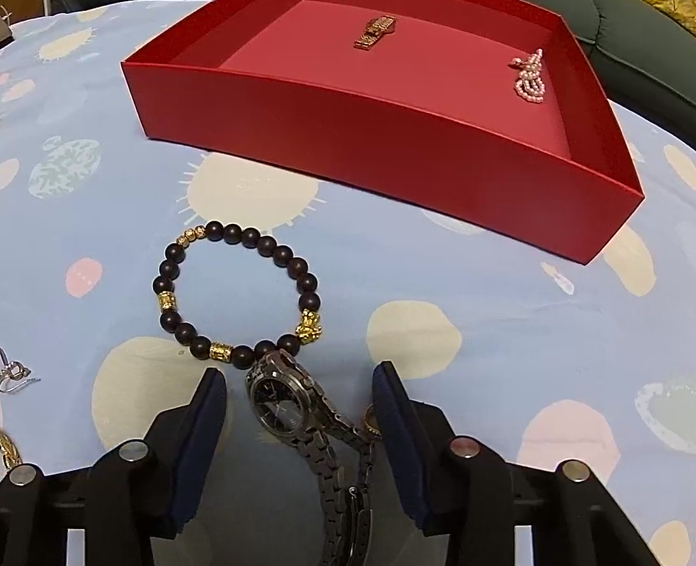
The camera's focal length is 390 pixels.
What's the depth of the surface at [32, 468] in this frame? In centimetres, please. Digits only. 5.7
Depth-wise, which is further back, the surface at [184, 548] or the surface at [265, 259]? surface at [265, 259]
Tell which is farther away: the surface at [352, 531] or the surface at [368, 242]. surface at [368, 242]
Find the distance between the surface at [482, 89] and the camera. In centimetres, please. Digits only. 23.4
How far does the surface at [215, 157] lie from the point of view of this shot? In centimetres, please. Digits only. 17.9
